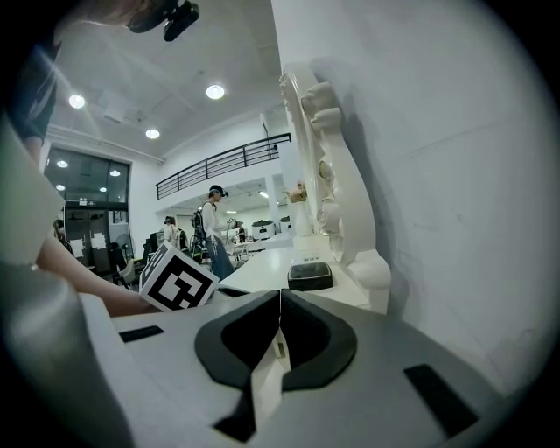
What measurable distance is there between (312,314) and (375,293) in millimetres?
104

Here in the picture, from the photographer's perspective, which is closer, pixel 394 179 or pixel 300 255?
pixel 394 179

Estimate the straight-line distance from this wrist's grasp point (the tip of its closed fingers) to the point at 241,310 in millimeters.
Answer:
41

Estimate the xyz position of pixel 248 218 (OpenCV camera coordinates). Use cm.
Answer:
(-125.1, -24.0, 501.2)

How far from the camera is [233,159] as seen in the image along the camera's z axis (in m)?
3.895

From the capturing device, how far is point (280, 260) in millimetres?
660

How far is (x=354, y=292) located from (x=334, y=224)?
108 millimetres

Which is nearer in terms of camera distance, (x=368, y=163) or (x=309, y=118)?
(x=368, y=163)

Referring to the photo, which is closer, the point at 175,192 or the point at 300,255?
the point at 300,255

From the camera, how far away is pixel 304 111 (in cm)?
20.5

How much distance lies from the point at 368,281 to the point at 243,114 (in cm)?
538.6

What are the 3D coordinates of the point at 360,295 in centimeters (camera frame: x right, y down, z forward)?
(9.4, 8.4, 13.2)

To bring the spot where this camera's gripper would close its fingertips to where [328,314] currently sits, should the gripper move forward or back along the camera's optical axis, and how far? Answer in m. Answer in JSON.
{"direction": "back", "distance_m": 0.043}

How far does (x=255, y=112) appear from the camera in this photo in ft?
12.051

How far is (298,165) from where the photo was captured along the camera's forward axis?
1.465 metres

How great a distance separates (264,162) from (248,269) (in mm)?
3814

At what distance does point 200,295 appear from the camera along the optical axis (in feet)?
0.406

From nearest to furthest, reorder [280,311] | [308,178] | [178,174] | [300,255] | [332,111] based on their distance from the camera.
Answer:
[280,311], [332,111], [300,255], [308,178], [178,174]

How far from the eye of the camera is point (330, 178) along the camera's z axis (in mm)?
215

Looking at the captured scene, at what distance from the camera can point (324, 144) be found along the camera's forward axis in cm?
19.5

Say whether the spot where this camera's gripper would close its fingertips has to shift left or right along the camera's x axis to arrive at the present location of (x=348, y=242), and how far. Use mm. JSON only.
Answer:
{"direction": "right", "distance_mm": 94}

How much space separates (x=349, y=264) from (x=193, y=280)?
19.4 centimetres

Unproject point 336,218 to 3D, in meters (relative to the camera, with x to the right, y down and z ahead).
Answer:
(0.089, -0.010, 0.201)

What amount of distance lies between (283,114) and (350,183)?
512.1 centimetres

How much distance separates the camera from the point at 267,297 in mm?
87

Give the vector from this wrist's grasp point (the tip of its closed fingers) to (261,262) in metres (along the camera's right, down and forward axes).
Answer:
(-0.095, 0.150, 0.571)

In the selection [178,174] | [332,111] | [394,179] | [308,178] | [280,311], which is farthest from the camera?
[178,174]
